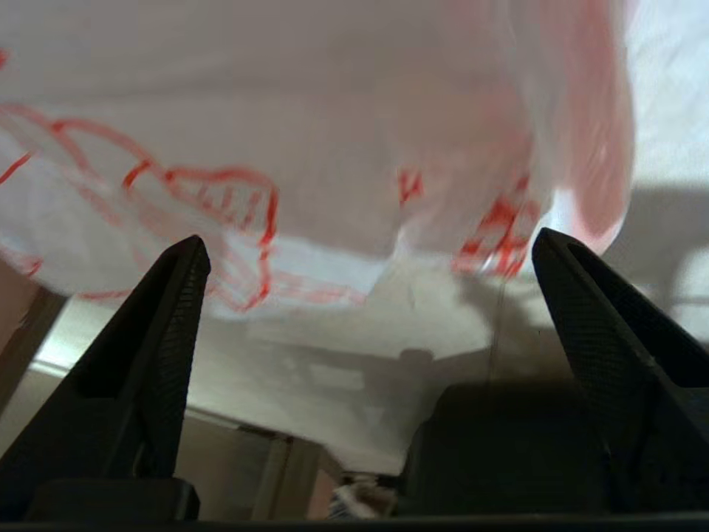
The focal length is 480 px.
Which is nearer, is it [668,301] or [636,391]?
[636,391]

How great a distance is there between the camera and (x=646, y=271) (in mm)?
279

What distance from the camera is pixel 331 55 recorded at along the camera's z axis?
0.18 metres

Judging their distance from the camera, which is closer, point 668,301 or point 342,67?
point 342,67

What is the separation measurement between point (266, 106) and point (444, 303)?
0.20 metres

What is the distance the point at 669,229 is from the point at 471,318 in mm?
141

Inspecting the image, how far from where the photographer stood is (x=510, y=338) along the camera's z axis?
365 mm

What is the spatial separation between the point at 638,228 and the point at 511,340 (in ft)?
0.47

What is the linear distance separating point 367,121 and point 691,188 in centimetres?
14.9

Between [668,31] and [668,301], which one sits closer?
[668,31]

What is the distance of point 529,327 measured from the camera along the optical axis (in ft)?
1.15

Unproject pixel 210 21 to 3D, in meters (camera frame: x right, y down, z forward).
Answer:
(-0.054, -0.091, 0.176)

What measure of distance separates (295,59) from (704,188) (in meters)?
0.19

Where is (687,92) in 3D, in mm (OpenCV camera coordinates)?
(120, -63, 178)

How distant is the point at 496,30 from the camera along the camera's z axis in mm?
157

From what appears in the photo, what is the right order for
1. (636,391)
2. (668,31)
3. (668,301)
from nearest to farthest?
(636,391) → (668,31) → (668,301)

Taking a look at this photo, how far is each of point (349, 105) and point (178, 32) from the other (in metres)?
0.07

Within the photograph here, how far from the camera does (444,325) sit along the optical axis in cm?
36.5

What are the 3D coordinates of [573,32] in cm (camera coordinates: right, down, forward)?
(6.9, -7.4, 15.5)

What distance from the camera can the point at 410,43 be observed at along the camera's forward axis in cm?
16.7

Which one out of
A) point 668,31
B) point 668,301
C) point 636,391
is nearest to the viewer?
point 636,391

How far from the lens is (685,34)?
161mm

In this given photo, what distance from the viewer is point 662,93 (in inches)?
7.11
